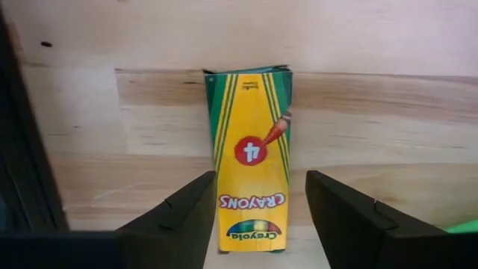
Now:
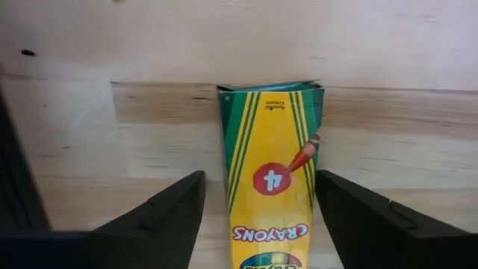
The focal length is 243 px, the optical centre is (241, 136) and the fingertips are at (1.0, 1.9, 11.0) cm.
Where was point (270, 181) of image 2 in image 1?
[249, 152]
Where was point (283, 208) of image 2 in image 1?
[261, 178]
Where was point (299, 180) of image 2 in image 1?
[274, 151]
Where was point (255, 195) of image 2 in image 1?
[237, 165]
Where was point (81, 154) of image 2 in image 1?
[88, 133]
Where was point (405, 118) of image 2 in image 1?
[367, 100]
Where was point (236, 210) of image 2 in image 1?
[221, 180]
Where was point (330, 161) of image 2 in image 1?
[303, 139]
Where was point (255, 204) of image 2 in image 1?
[237, 173]
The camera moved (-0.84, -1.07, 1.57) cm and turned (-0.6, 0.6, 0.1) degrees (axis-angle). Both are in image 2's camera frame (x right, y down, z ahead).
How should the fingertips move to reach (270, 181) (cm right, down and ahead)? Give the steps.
Same point in image 1: (249, 152)
Lens distortion: small
Corrected for the turn = (249, 152) rotated by (0.6, -0.6, -0.1) degrees = (246, 149)
Parallax in y = 149 - 181 = -32 px
Pixels from centre = 149 - 136 = 13 px
Depth = (focal length * move down - pixels from centre * move ahead) / parallax = (243 * (-1.07) - 13 * 1.57) / (-32) = (-260.01 - 20.41) / (-32) = -280.42 / (-32) = 8.8 cm
Right of the camera = (x - centre x) * depth / focal length = (270 - 241) * 8.8 / 243 = 1.1 cm
Down from the camera = (y - centre y) * depth / focal length = (181 - 136) * 8.8 / 243 = 1.6 cm
Offset = (right, down, depth) - fingertips = (1.1, 1.6, 8.8) - (1.0, 1.9, 11.0) = (0.1, -0.3, -2.2) cm
Is that point where the fingertips would close? maybe
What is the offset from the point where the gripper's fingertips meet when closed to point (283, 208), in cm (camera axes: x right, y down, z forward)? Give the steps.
Same point in image 1: (261, 178)
Lens distortion: small
Corrected for the turn = (261, 178) rotated by (0.6, -0.6, -0.1) degrees = (258, 175)
Parallax in y = 175 - 208 = -33 px
Pixels from centre = 175 - 136 = 39 px
Depth = (focal length * move down - pixels from centre * move ahead) / parallax = (243 * (-1.07) - 39 * 1.57) / (-33) = (-260.01 - 61.23) / (-33) = -321.24 / (-33) = 9.7 cm
Right of the camera = (x - centre x) * depth / focal length = (283 - 241) * 9.7 / 243 = 1.7 cm
Down from the camera = (y - centre y) * depth / focal length = (208 - 136) * 9.7 / 243 = 2.9 cm
Offset = (right, down, depth) - fingertips = (1.7, 2.9, 9.7) - (1.0, 1.9, 11.0) = (0.7, 1.0, -1.3) cm
Is that point where the fingertips would close? yes
